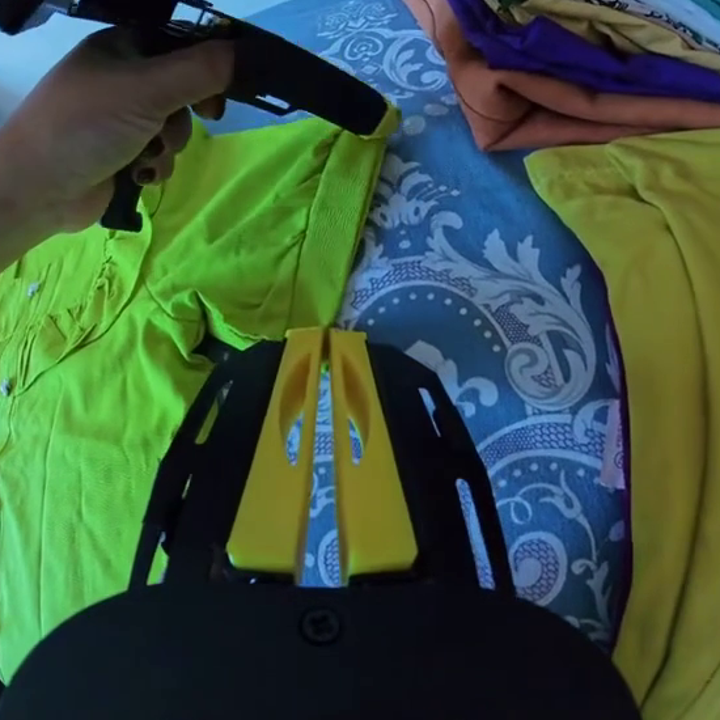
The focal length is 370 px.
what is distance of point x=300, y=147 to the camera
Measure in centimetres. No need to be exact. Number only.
38
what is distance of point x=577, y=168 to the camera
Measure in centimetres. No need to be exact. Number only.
27
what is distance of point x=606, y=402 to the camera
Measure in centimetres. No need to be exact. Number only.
23
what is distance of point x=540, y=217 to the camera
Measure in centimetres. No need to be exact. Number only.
29
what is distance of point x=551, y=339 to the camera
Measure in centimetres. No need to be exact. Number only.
26
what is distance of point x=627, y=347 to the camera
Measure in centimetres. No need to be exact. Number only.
20
